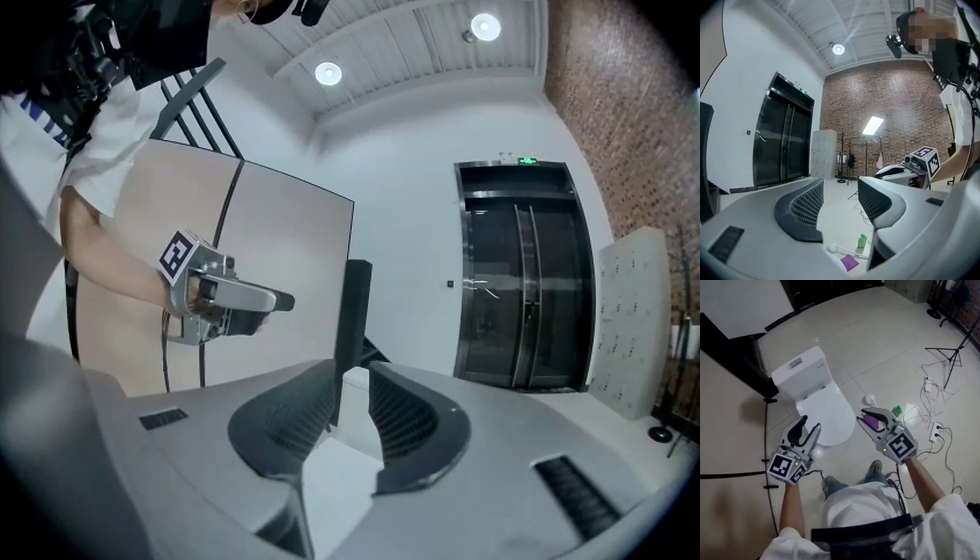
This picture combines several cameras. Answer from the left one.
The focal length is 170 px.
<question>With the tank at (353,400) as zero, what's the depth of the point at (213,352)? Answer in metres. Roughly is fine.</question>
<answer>0.2</answer>
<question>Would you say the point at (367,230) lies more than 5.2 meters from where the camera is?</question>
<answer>no</answer>
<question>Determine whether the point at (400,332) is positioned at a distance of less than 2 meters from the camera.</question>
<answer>no</answer>
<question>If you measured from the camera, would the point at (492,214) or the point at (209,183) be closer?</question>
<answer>point at (209,183)</answer>
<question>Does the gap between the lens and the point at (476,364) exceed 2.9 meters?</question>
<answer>no</answer>
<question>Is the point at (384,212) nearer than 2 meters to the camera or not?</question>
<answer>no</answer>
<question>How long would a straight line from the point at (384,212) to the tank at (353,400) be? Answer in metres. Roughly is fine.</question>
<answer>2.7</answer>
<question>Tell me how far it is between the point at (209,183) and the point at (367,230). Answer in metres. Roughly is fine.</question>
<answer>2.4</answer>
